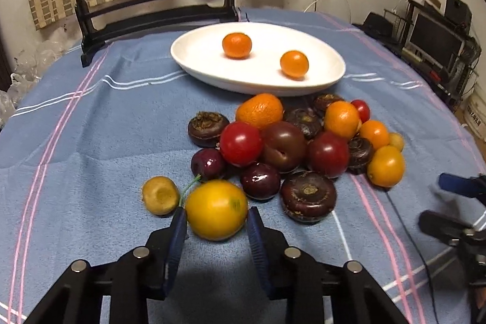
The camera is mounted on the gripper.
1. To get to the white oval plate at (201, 50), what vertical direction in the photo does the dark round fruit at (308, 195) need to move in?
up
2. Against the white oval plate at (201, 50), is the dark round fruit at (308, 195) positioned right or left in this shot?
right
3. Moving the round yellow fruit at (215, 207) horizontally to reach the dark round fruit at (308, 195): right or left?
right
4. Going by the photo, to move the dark round fruit at (308, 195) to where the small tan fruit at (160, 195) is, would you go right or left?
left
5. Is the small tan fruit at (160, 195) broader than 4 cm?
no
